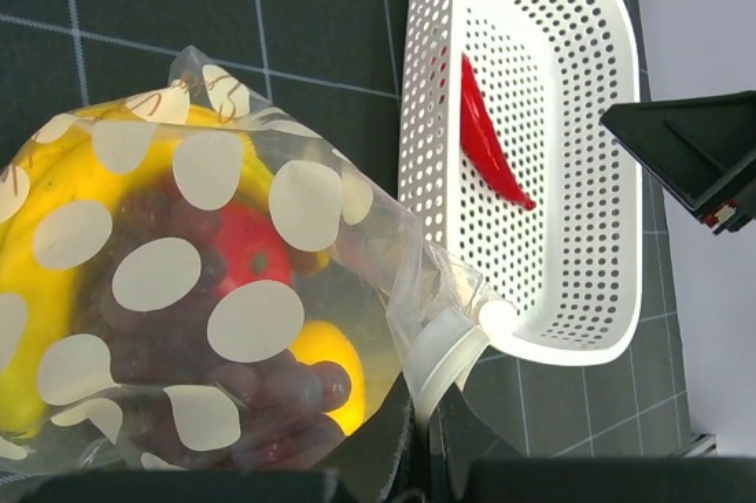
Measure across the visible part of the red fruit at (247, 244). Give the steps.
Real span ≈ 2.9 cm
Edges: (239, 201), (254, 280)
Span in pixels = √((254 − 239)² + (280 − 201)²) = 80 px
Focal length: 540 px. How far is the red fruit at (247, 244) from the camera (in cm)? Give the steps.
Depth = focal length × real span ÷ span in pixels = 540 × 2.9 ÷ 80 = 19.6 cm
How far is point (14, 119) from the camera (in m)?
0.252
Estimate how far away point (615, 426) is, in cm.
59.9
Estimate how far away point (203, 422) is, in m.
0.182
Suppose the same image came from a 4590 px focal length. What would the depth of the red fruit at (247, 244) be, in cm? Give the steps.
Depth = focal length × real span ÷ span in pixels = 4590 × 2.9 ÷ 80 = 166.4 cm
